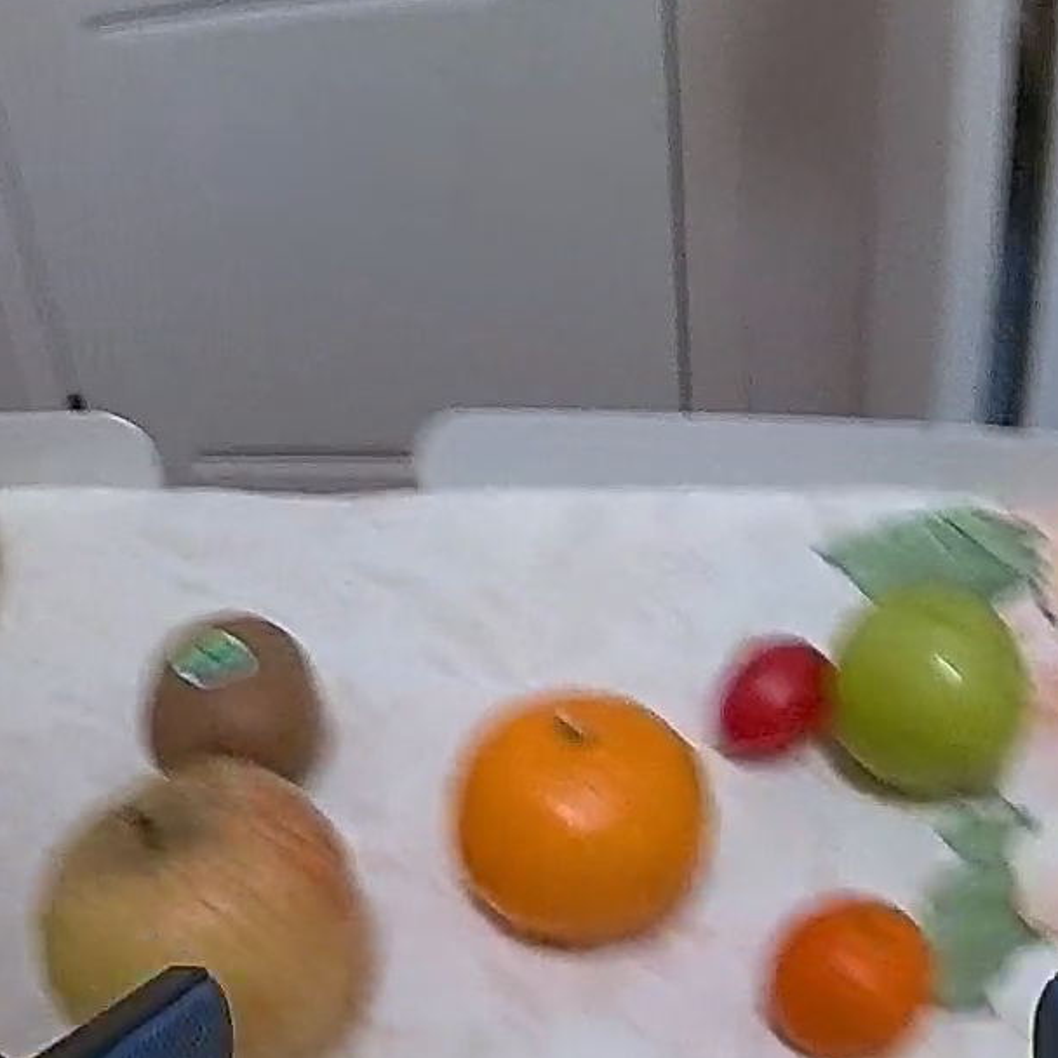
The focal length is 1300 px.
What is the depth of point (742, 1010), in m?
0.289
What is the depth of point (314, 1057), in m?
0.283
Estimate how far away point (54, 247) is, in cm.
135.8
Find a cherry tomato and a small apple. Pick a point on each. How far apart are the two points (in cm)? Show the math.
Cherry tomato: pixel (778, 693), depth ≈ 33.9 cm
Small apple: pixel (933, 684), depth ≈ 31.3 cm
Offset across the image ≈ 3.6 cm
Depth offset = 33.9 − 31.3 = 2.6 cm
Distance = √(offset across the image² + depth offset²) = √(3.6² + 2.6²) = 4.4 cm
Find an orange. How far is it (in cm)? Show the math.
Pixel: (575, 803)
Edge pixels: (582, 693), (582, 945)
Apparent size = 945 − 693 = 252 px
True size ≈ 5.8 cm
Distance from the camera = focal length × true size / apparent size = 1300 × 5.8 / 252 = 29.9 cm
